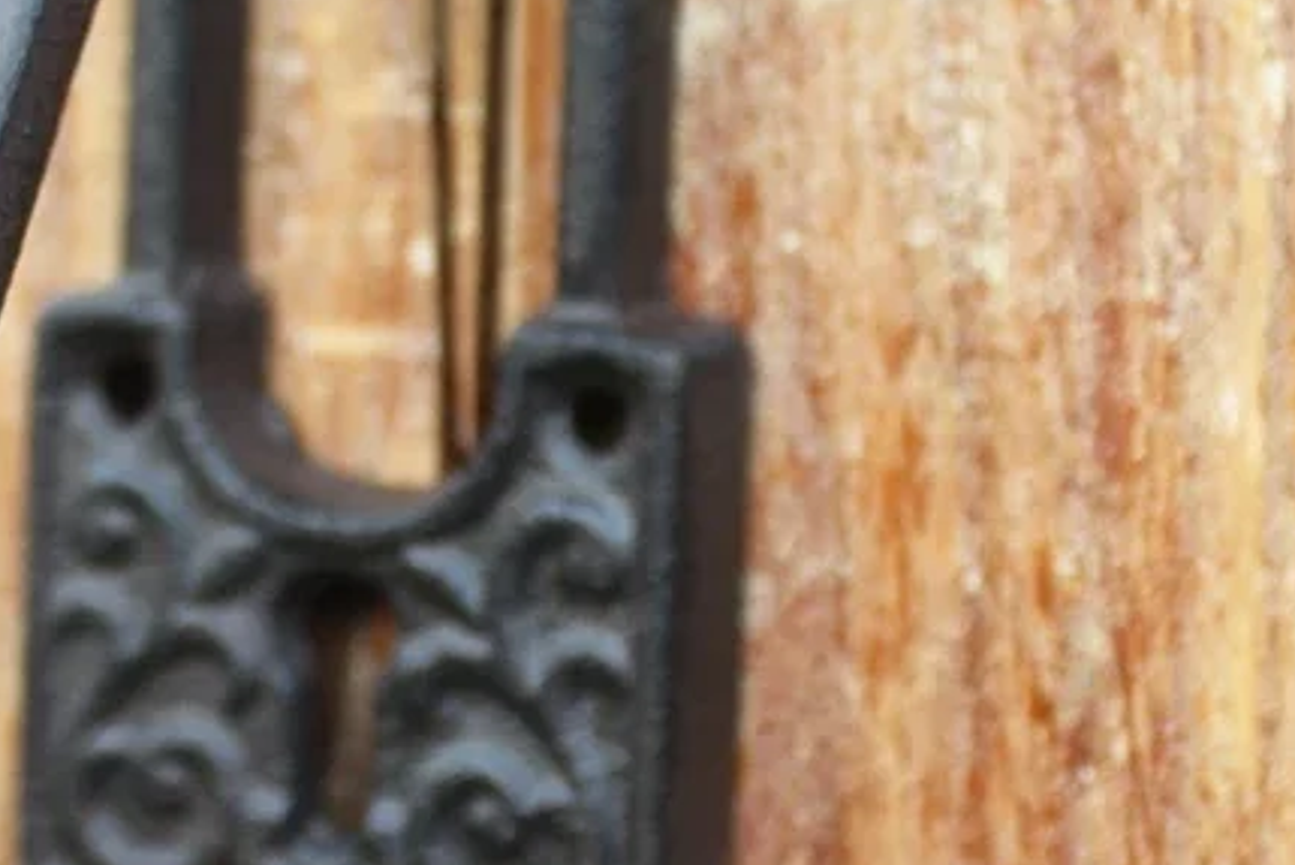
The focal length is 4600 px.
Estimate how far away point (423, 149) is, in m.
0.444
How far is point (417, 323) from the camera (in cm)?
44.3
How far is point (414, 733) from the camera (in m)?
0.425
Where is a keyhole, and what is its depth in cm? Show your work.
Pixel: (347, 691)
Opposite edges: (344, 830), (350, 580)
Size in the image = √((350 - 344)² + (830 - 580)²) = 250 px
True size ≈ 2.4 cm
Distance from the camera = focal length × true size / size in the image = 4600 × 2.4 / 250 = 44.2 cm
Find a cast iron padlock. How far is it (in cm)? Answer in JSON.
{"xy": [468, 568], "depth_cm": 42.5}
